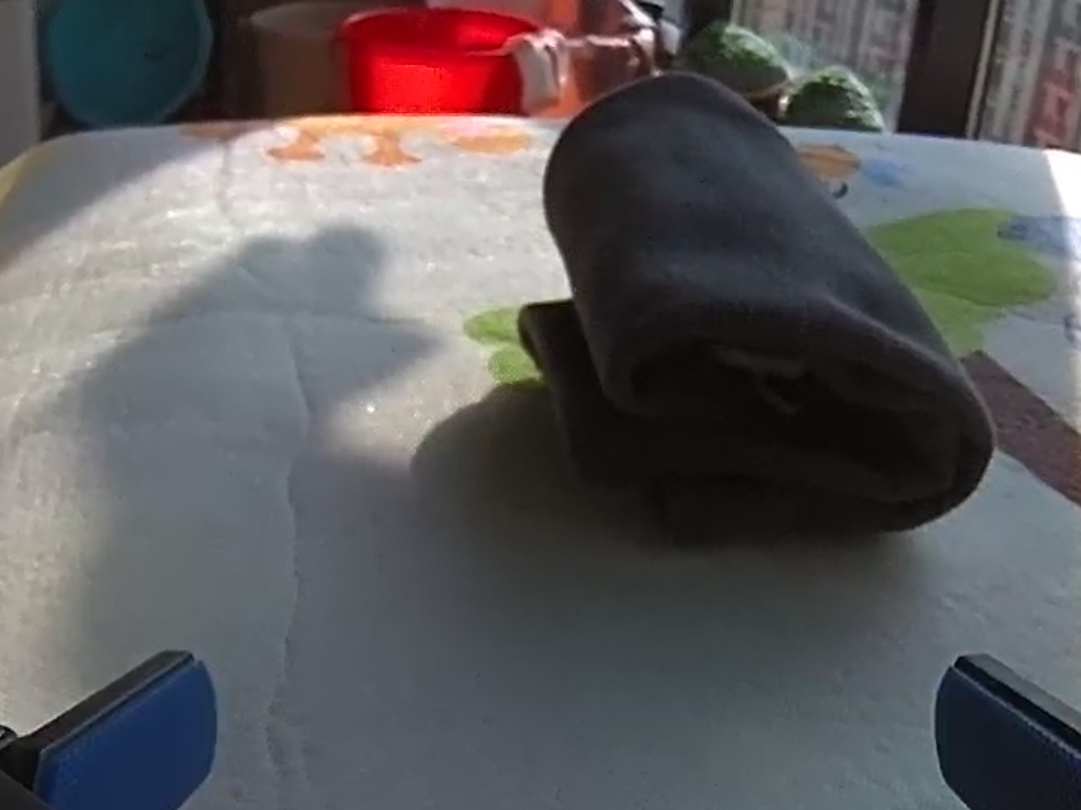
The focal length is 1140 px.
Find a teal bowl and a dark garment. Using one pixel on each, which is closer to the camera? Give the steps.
Teal bowl: pixel (123, 35), depth ≈ 203.7 cm
Dark garment: pixel (758, 322), depth ≈ 27.0 cm
Comparison: 27.0 < 203.7
Closer: dark garment
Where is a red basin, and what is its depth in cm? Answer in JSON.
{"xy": [425, 58], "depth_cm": 157.4}
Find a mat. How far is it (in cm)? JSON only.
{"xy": [206, 571], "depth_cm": 26.0}
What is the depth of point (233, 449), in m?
0.305
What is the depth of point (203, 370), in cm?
33.8
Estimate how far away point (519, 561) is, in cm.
28.0
